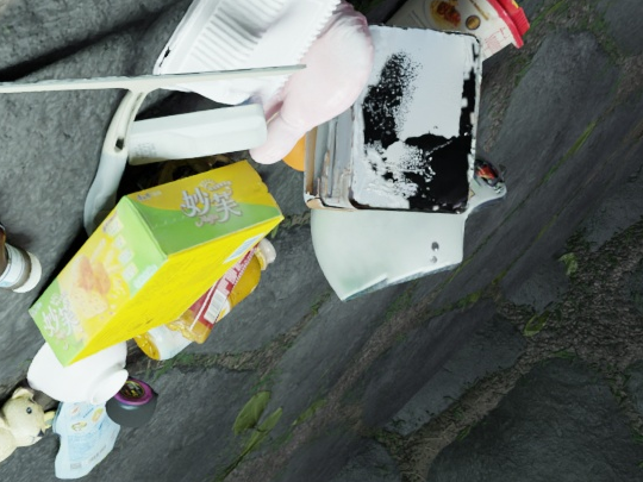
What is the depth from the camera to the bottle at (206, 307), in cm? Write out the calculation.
Opposite edges: (144, 354), (276, 252)
Real size across the view ≈ 18.9 cm
Apparent size = √((276 - 144)² + (354 - 252)²) = 167 px
Focal length ≈ 1090 px
Distance from the camera = focal length × real size / apparent size = 1090 × 18.9 / 167 = 123.4 cm
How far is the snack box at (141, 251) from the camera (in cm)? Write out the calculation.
Opposite edges: (51, 349), (250, 164)
Real size across the view ≈ 25.2 cm
Apparent size = √((250 - 51)² + (349 - 164)²) = 272 px
Distance from the camera = focal length × real size / apparent size = 1090 × 25.2 / 272 = 101.0 cm
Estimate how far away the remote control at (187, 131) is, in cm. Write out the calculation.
Opposite edges: (125, 146), (265, 124)
Real size across the view ≈ 12.3 cm
Apparent size = √((265 - 125)² + (146 - 124)²) = 142 px
Distance from the camera = focal length × real size / apparent size = 1090 × 12.3 / 142 = 94.4 cm
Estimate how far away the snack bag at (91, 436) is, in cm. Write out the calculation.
Opposite edges: (83, 401), (83, 477)
Real size across the view ≈ 9.0 cm
Apparent size = 477 - 401 = 76 px
Distance from the camera = focal length × real size / apparent size = 1090 × 9.0 / 76 = 129.1 cm
